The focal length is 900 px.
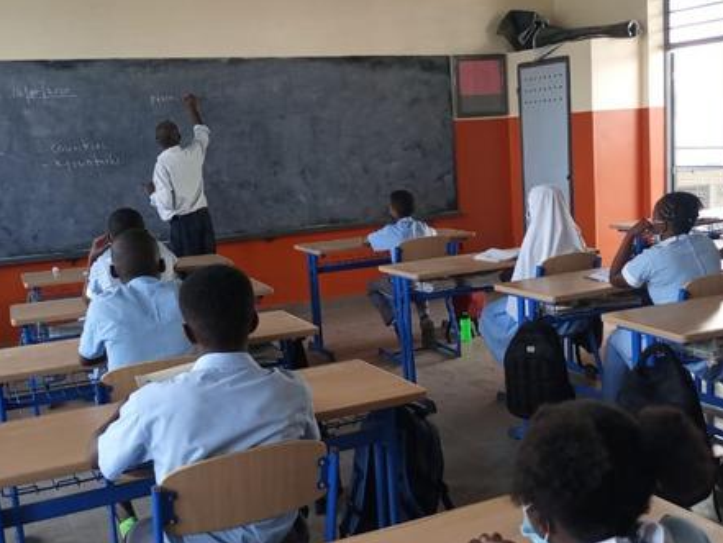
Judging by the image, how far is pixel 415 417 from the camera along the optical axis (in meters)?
2.88

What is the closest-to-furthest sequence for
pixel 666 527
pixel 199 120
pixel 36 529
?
pixel 666 527
pixel 36 529
pixel 199 120

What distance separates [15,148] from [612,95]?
189 inches

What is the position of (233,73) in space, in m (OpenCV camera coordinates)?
(-1.01, -1.58, 7.20)

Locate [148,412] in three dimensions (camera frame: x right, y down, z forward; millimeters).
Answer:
(-483, 321, 2110)

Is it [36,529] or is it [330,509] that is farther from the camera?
[36,529]

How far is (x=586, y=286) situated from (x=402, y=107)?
411 centimetres

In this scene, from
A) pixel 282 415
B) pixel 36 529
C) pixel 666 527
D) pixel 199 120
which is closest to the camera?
pixel 666 527

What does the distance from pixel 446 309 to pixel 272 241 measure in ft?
5.47

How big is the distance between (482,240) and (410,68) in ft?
5.75

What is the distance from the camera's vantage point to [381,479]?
2892 millimetres

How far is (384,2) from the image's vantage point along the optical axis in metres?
7.71

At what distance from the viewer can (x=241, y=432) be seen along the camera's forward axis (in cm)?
211

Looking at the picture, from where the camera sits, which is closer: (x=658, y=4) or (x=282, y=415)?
(x=282, y=415)

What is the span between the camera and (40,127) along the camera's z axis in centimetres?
663

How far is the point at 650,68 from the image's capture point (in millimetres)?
7651

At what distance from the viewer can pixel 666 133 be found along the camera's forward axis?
7.76 metres

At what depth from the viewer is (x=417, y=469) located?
290 cm

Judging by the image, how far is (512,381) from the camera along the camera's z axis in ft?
13.2

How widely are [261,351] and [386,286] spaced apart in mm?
2315

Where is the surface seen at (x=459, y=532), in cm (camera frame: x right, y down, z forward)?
(19, 49, 170)

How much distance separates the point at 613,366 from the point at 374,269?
14.0ft

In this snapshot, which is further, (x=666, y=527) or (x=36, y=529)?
(x=36, y=529)
